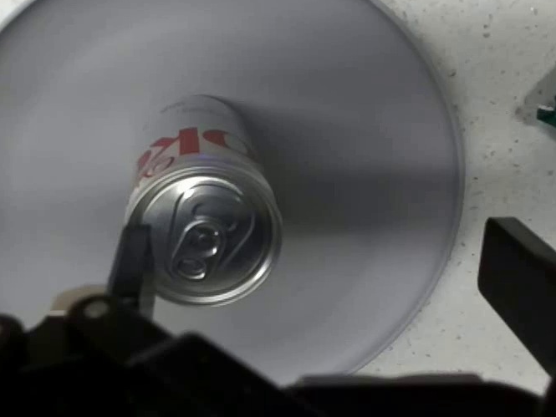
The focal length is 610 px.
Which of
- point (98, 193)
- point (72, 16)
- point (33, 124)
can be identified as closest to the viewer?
point (72, 16)

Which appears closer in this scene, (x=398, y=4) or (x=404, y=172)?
(x=398, y=4)

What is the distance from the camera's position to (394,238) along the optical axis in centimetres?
34.4

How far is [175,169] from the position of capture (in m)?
0.202

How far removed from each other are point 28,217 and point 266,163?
12.8 centimetres

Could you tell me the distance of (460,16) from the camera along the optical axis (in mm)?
303

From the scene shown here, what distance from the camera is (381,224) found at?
0.341 meters

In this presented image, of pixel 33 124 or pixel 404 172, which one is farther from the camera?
pixel 404 172

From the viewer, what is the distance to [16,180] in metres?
0.296

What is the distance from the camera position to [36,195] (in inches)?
11.91

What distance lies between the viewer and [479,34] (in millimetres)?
308

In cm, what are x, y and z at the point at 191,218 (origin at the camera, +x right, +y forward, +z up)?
(-3.0, 20.7, -0.3)

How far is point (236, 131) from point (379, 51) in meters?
0.085

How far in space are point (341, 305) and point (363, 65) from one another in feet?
0.455

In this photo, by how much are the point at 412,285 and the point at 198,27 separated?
0.182 m

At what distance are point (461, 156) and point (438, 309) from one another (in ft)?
0.339

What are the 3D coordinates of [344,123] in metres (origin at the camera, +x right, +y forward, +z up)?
(0.033, 0.312, 0.043)

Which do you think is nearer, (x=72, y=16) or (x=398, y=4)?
(x=72, y=16)

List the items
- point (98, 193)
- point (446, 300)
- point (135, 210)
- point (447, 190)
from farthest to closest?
point (446, 300) > point (447, 190) > point (98, 193) > point (135, 210)

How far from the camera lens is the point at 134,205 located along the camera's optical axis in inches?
7.92

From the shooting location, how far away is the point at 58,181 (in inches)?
11.85

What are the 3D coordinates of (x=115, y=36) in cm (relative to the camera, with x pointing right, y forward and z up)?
(-7.5, 27.4, 8.0)

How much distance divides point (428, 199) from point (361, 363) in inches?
4.09
